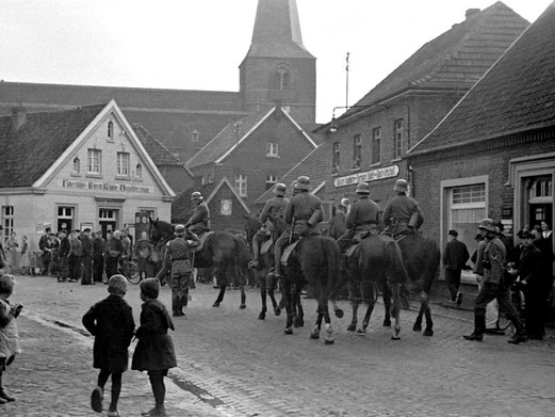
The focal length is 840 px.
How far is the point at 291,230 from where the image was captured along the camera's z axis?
13628mm

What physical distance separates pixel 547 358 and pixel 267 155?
174ft

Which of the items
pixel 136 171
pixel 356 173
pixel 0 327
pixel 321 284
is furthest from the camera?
pixel 136 171

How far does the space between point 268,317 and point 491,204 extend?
7.41 meters

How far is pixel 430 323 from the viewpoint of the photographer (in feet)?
45.1

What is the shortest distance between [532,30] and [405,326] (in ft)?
36.9

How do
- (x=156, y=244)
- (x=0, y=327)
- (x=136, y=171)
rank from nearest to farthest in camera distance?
(x=0, y=327) < (x=156, y=244) < (x=136, y=171)

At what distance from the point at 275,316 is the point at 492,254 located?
4713 millimetres

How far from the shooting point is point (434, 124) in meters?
27.1

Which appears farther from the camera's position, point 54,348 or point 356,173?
point 356,173

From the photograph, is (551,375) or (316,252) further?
(316,252)

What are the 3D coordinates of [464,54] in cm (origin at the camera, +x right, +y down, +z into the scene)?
(622, -509, 2801)

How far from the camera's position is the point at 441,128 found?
78.9ft

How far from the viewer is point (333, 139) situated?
36.2 m

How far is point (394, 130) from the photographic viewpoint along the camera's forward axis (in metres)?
29.2

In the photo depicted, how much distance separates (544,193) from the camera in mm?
18486

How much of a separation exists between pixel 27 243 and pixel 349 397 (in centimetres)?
2850

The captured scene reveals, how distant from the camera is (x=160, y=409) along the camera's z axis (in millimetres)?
7602

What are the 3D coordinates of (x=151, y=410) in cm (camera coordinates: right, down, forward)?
(-115, 184, 768)

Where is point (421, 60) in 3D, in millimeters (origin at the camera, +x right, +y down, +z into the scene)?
(5376, -5536, 31528)

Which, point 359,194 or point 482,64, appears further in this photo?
point 482,64

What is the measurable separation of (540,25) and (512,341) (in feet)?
39.0

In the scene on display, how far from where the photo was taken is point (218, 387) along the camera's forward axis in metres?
8.99
